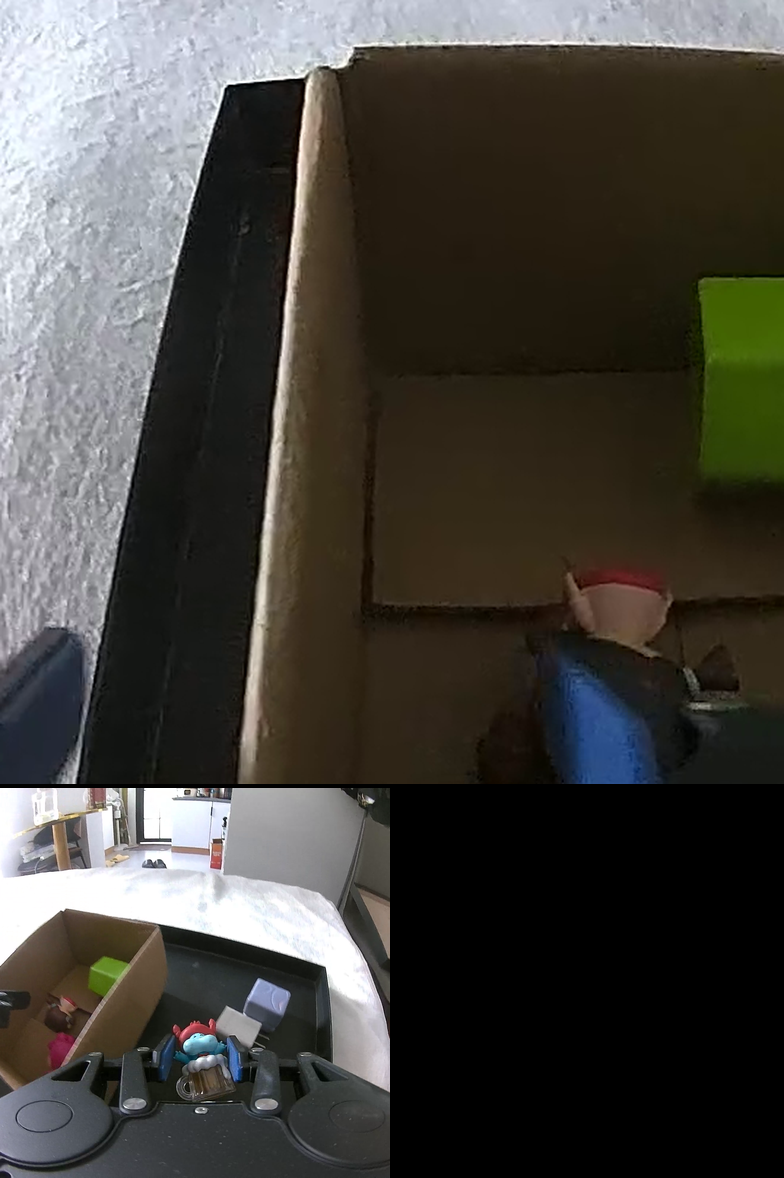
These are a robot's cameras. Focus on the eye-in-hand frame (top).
Give me the depth of pixel (x=424, y=450).
[A] 24.1 cm
[B] 36.0 cm
[A]

Give me the depth of pixel (x=515, y=194).
[A] 32.3 cm
[B] 21.2 cm
[B]

Give me the depth of pixel (x=367, y=559).
[A] 21.9 cm
[B] 13.4 cm
[A]

Give me the depth of pixel (x=289, y=638).
[A] 18.4 cm
[B] 12.6 cm
[B]

Give me the depth of pixel (x=775, y=688).
[A] 28.9 cm
[B] 20.2 cm
[B]

Give me the depth of pixel (x=255, y=188).
[A] 30.8 cm
[B] 14.7 cm
[C] 64.5 cm
[A]

Pixel (x=374, y=290) — depth?
[A] 50.2 cm
[B] 23.0 cm
[B]

